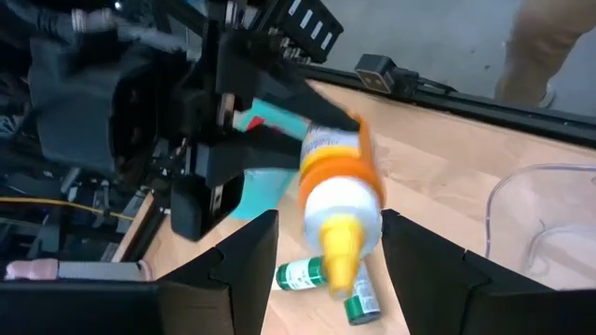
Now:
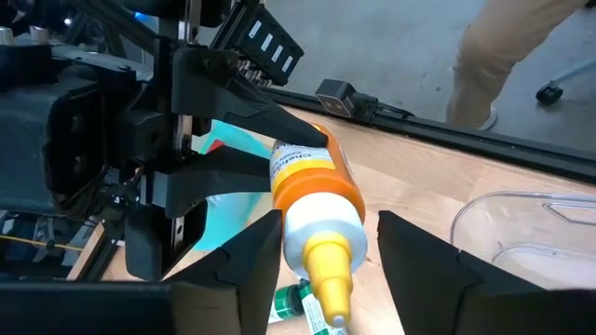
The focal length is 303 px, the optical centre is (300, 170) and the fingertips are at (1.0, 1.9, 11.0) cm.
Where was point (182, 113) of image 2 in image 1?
[225, 91]
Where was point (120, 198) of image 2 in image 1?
[167, 170]
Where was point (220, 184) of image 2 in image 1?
[255, 160]
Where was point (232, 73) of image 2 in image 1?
[273, 56]
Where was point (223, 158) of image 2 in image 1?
[260, 136]
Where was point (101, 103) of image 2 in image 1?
[155, 81]
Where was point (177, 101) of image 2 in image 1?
[221, 80]
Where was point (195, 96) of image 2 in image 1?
[237, 76]
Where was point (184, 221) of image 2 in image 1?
[222, 191]
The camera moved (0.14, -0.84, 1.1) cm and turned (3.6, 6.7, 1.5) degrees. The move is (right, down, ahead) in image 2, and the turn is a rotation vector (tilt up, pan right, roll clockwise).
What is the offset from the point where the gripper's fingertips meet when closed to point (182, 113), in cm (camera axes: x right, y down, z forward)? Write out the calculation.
In image 1: (225, 91)
Lens distortion: small
Without the rotation = (225, 91) rotated by (-3.6, -6.7, -1.5) degrees = (186, 111)
Parallax in x = 186 - 182 = 4 px, too small to triangulate
Depth ~ 14.3 cm
Right of the camera = (x - centre x) * depth / focal length = (182 - 300) * 14.3 / 303 = -5.6 cm
Down from the camera = (y - centre y) * depth / focal length = (113 - 170) * 14.3 / 303 = -2.7 cm
Offset = (right, down, depth) - fingertips = (-5.6, -2.7, 14.3) - (1.0, 1.9, 11.0) = (-6.6, -4.6, 3.3) cm
Between the fingers? no
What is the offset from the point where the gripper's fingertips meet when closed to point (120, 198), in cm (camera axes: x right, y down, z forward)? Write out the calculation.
In image 1: (167, 170)
Lens distortion: small
Without the rotation = (167, 170) rotated by (-3.6, -6.7, -1.5) degrees = (122, 194)
Parallax in y = 194 - 198 = -4 px, too small to triangulate
Depth ~ 16.8 cm
Right of the camera = (x - centre x) * depth / focal length = (120 - 300) * 16.8 / 303 = -10.0 cm
Down from the camera = (y - centre y) * depth / focal length = (198 - 170) * 16.8 / 303 = 1.6 cm
Offset = (right, down, depth) - fingertips = (-10.0, 1.6, 16.8) - (1.0, 1.9, 11.0) = (-11.0, -0.3, 5.8) cm
Between the fingers? no
